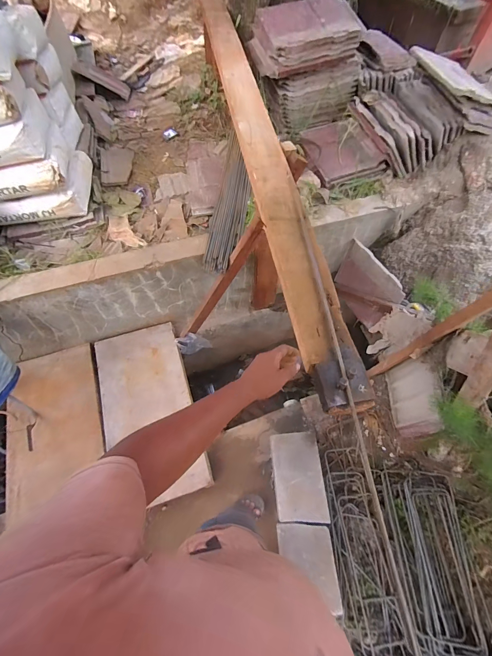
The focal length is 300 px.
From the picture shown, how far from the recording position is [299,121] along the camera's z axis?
5.148ft

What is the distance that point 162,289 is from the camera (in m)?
1.42

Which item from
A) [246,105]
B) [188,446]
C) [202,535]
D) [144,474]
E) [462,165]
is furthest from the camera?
[462,165]

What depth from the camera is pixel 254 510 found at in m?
1.20

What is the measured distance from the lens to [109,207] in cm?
145.9

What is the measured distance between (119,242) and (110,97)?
117.5cm

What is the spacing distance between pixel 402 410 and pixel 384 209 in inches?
36.80

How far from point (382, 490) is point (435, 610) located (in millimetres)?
357

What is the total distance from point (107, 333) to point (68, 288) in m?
0.37

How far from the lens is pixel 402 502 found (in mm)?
1159

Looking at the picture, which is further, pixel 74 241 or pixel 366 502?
pixel 74 241

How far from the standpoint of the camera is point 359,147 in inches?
57.89

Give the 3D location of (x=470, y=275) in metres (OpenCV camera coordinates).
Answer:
(0.930, -0.218, 1.240)

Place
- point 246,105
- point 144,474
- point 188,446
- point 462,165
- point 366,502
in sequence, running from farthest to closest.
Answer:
point 462,165
point 366,502
point 246,105
point 188,446
point 144,474

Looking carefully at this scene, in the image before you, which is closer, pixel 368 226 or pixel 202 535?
pixel 202 535

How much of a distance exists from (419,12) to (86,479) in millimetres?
2479

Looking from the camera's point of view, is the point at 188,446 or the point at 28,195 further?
the point at 28,195

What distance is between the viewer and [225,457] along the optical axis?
1.32 m

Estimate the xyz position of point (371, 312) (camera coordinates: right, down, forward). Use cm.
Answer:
(65.2, -7.9, 155.1)

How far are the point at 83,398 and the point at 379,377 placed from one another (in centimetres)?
142.1

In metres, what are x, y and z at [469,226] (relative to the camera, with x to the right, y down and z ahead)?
(0.973, -0.441, 1.300)

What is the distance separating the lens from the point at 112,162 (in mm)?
1605

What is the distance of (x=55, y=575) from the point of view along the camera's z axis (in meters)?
0.17
